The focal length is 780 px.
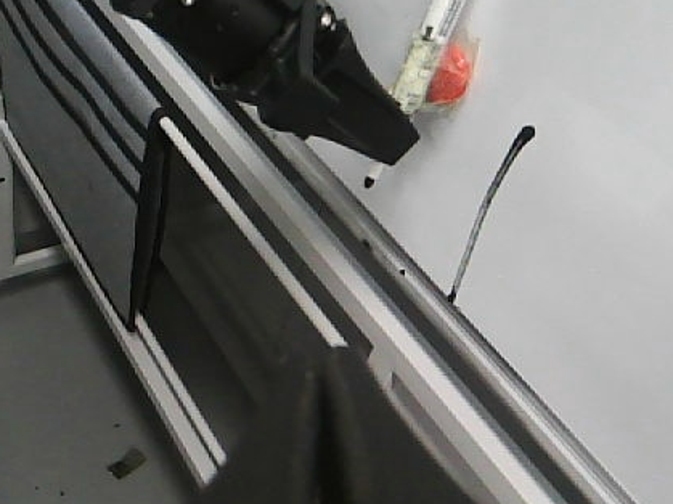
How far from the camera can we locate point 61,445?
3.926ft

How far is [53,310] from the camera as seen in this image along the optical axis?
135.6 cm

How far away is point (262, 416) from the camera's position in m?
0.093

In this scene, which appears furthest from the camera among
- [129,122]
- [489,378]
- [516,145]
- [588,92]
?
[129,122]

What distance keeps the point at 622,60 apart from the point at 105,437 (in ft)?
3.582

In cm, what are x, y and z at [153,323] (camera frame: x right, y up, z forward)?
(-18.9, -7.3, 81.5)

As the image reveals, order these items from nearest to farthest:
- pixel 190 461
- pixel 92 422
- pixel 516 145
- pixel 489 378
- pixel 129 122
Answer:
pixel 516 145
pixel 489 378
pixel 129 122
pixel 190 461
pixel 92 422

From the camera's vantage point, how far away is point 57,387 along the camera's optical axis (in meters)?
1.259

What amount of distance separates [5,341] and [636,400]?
1171mm

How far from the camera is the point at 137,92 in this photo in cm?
65.8

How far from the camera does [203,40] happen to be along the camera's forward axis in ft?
1.007

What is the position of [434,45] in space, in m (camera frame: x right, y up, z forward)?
(0.045, 0.094, 0.353)

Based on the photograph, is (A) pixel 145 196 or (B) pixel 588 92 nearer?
(B) pixel 588 92

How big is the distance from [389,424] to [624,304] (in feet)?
0.861

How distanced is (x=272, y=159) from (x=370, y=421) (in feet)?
1.497

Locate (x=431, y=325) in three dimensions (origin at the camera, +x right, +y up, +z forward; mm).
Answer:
(52, -40, 437)

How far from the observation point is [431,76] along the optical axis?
14.10 inches

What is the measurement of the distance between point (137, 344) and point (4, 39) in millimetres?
412

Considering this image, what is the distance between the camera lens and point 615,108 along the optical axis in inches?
11.95

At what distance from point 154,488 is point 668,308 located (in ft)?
3.320

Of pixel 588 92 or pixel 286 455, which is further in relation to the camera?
pixel 588 92

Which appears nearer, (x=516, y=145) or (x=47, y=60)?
(x=516, y=145)

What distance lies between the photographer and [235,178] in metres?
0.591
